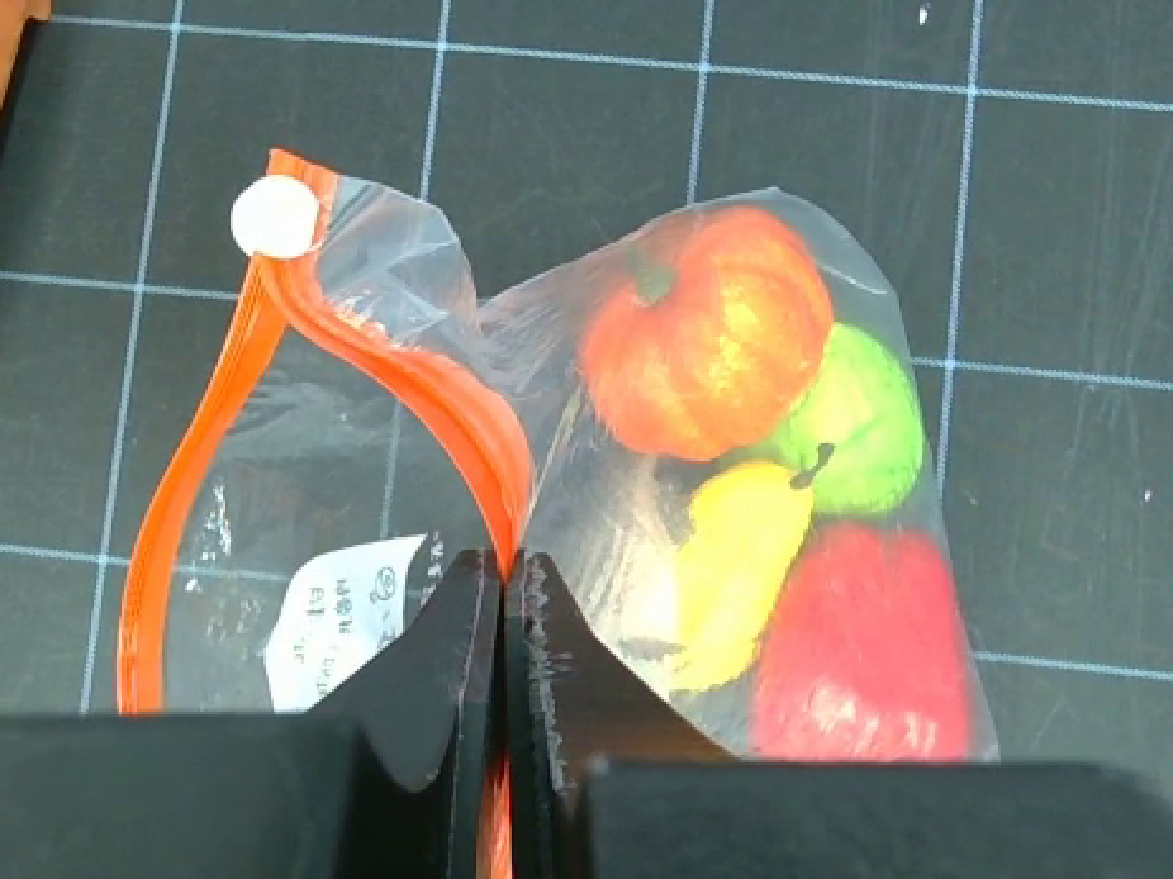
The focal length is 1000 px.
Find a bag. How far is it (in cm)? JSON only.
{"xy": [682, 414], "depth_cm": 33.6}
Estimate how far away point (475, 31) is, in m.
0.396
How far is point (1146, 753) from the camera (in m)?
0.365
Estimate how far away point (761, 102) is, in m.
0.388
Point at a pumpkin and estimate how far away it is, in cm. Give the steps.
Location: (700, 350)
Edge pixels: (610, 289), (809, 383)
Apparent span = √((809 - 610)² + (383 - 289)²) = 220 px
Physical span ≈ 8.1 cm
Depth = focal length · physical span / apparent span = 1000 · 8.1 / 220 = 36.8 cm
